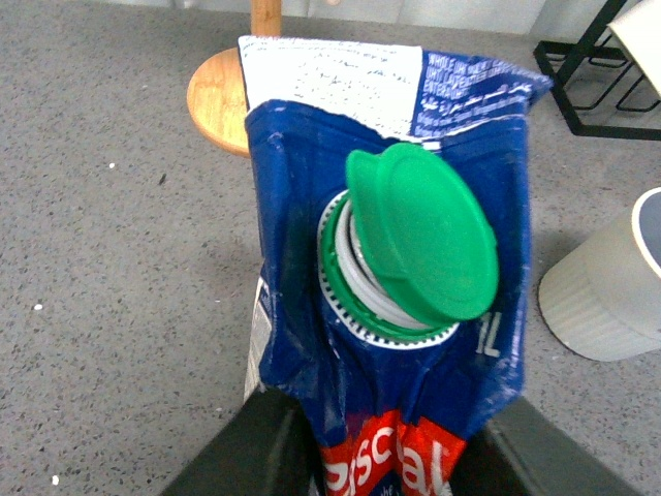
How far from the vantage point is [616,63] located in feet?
1.530

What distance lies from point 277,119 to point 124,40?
39.4 centimetres

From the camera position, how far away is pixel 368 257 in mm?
63

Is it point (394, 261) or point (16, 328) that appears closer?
point (394, 261)

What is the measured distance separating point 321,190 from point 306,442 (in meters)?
0.044

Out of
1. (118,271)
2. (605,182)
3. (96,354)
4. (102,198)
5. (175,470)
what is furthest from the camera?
(605,182)

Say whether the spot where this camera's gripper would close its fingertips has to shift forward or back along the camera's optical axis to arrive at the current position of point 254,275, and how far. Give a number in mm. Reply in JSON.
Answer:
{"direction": "forward", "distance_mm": 174}

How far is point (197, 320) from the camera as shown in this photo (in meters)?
0.255

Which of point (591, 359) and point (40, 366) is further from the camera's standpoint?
point (591, 359)

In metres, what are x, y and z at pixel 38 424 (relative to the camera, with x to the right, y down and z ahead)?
(-0.153, 0.089, 0.215)

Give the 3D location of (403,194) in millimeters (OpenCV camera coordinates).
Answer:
(12, -9, 65)

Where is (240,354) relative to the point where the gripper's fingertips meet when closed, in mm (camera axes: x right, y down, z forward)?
(-64, 42, 147)

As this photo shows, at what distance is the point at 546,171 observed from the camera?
37.2 cm

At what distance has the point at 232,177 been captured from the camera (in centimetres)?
31.4

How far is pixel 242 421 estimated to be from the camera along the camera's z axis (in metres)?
0.065

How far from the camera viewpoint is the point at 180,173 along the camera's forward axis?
30.9 cm

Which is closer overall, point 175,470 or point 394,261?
point 394,261

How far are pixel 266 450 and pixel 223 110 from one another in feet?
1.045

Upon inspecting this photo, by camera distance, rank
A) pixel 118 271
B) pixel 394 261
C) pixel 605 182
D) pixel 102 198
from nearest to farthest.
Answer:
pixel 394 261, pixel 118 271, pixel 102 198, pixel 605 182

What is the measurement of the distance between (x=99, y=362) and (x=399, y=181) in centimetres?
23.3

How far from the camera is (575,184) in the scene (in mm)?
370

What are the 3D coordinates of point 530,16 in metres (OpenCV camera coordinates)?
(0.231, -0.275, 0.471)

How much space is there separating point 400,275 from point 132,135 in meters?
0.322

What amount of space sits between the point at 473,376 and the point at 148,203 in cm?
27.6

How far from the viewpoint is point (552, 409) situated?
0.858 ft

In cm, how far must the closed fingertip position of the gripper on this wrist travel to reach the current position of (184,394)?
17.2

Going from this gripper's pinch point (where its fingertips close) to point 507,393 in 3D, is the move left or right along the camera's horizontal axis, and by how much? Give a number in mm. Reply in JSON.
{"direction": "right", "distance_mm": 19}
